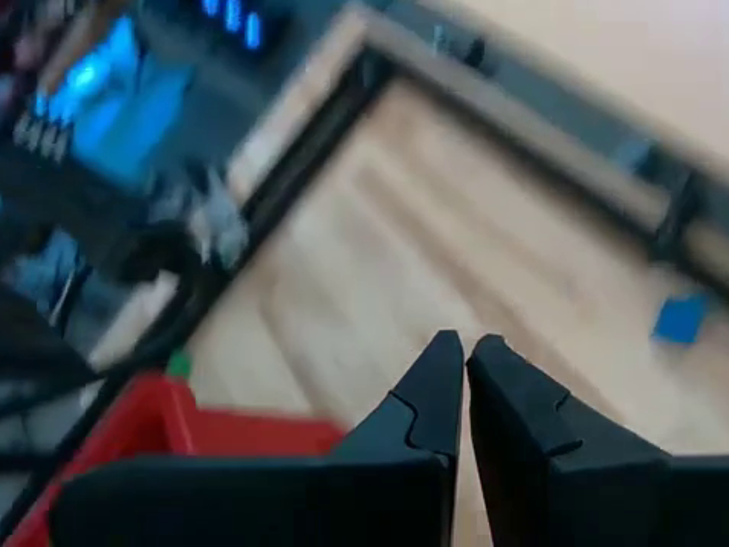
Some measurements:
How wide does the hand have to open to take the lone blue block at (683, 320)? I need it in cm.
2.9 cm.
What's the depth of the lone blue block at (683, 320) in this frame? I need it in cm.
34.6 cm.
